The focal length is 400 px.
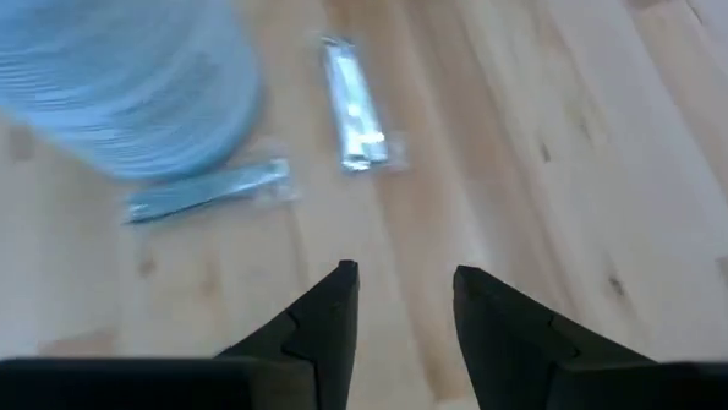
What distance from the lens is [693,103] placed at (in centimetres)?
21.9

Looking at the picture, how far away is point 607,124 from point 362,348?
0.178m

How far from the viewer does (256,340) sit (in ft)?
0.208

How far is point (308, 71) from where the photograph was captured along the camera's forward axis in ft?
0.751

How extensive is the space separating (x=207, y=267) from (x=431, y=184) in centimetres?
12.1

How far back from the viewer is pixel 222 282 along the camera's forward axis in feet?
0.642

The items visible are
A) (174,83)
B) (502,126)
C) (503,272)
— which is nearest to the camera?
(174,83)

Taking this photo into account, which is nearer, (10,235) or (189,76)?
(189,76)

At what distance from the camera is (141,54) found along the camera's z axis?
0.131 meters

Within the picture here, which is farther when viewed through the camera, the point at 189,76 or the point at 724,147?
the point at 724,147

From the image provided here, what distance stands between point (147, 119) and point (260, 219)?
0.071 meters

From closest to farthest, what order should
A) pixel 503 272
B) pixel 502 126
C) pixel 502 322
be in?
pixel 502 322
pixel 503 272
pixel 502 126

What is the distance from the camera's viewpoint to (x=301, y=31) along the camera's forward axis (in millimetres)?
237

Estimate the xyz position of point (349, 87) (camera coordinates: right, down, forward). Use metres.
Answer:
(-0.008, -0.066, 0.224)

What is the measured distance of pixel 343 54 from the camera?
0.757ft

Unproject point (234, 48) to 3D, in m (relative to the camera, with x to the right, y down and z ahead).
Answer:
(-0.057, -0.069, 0.177)

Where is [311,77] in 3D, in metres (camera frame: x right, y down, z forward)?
(-0.030, -0.072, 0.228)

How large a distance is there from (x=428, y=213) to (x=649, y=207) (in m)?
0.114

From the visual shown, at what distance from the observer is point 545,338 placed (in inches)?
2.51

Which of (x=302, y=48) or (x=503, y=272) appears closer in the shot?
(x=503, y=272)

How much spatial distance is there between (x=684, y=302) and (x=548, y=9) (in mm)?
179

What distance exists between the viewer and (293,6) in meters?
0.242

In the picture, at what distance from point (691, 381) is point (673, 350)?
0.194 m
